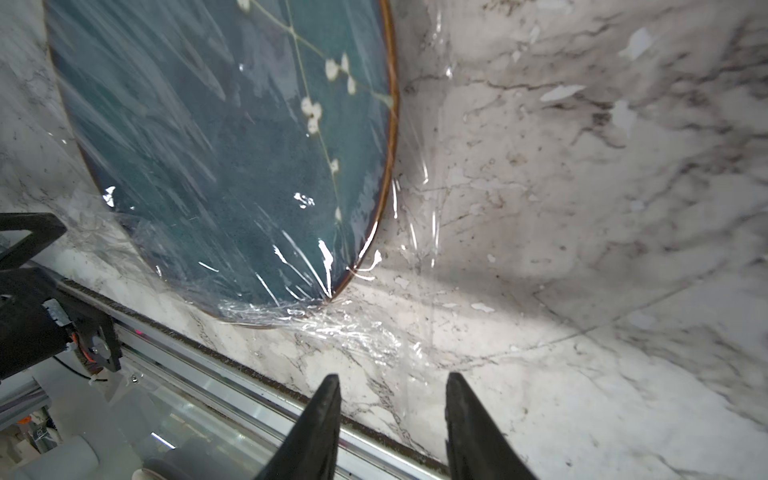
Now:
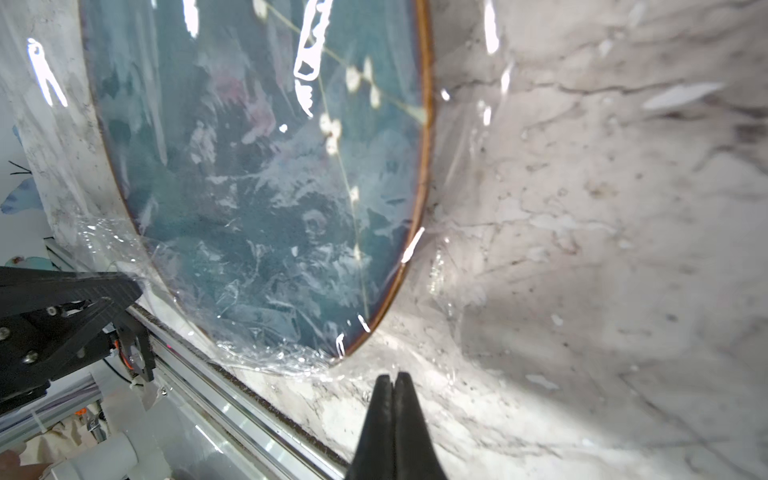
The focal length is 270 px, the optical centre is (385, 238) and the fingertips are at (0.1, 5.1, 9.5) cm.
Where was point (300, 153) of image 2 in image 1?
[283, 131]
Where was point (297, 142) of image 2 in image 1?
[281, 122]
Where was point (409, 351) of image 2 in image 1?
[382, 300]
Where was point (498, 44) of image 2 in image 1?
[445, 48]
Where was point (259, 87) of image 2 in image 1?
[246, 72]
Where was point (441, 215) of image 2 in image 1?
[405, 183]
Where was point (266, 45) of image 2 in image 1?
[251, 35]
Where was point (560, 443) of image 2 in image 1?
[496, 353]
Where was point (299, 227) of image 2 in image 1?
[286, 197]
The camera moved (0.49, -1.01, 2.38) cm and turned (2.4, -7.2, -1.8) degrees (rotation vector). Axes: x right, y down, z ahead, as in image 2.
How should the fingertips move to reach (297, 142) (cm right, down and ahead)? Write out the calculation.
Match in image 1: (281, 122)
Lens distortion: small
Without the rotation = (281, 122) rotated by (-2.4, 7.2, 1.8) degrees = (323, 137)
Parallax in x = 323 - 297 = 26 px
Pixels from centre = 323 - 385 = -62 px
Depth = (focal length * move right - pixels from centre * move ahead) / parallax = (270 * 0.49 - (-62) * 2.38) / 26 = (132.3 - (-147.56)) / 26 = 279.86 / 26 = 10.8 cm
Right of the camera ≈ -3.5 cm
Down from the camera ≈ -3.6 cm
From the fingertips = (right, down, depth) - fingertips = (-3.5, -3.6, 10.8) - (0.1, 5.1, 9.5) = (-3.6, -8.7, 1.3) cm
Would closing now pinch that exact spot? no
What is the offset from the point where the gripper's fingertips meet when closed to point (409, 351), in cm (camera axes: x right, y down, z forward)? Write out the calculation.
Match in image 1: (382, 300)
Lens distortion: small
Without the rotation = (382, 300) rotated by (-2.4, 7.2, 1.8) degrees = (414, 313)
Parallax in y = 313 - 351 = -38 px
Pixels from centre = 313 - 238 = 75 px
Depth = (focal length * move down - pixels from centre * move ahead) / parallax = (270 * (-1.01) - 75 * 2.38) / (-38) = (-272.7 - 178.5) / (-38) = -451.2 / (-38) = 11.9 cm
Right of the camera ≈ 1.1 cm
Down from the camera ≈ 4.7 cm
From the fingertips = (right, down, depth) - fingertips = (1.1, 4.7, 11.9) - (0.1, 5.1, 9.5) = (1.0, -0.4, 2.4) cm
Would closing now pinch that exact spot? no
